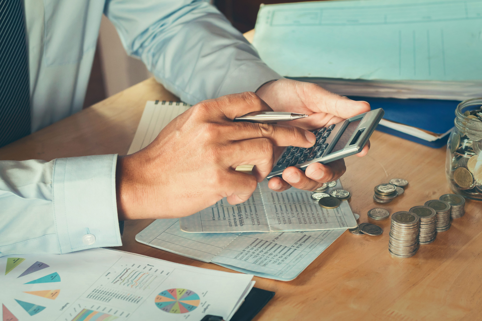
The distance from the camera to the pocket calculator at (331, 143) is 53.8 centimeters.
The estimated width of the shirt cuff at (86, 202) is 5.4 centimeters.
Side to side, the width of the silver ballpoint pen at (269, 116) is about 0.9 centimeters.
Measured from the camera, the farther of the blue folder and the silver ballpoint pen at (269, 116) is the blue folder.
From the viewpoint of this photo, the shirt cuff at (86, 202) is 49.6 centimeters away.
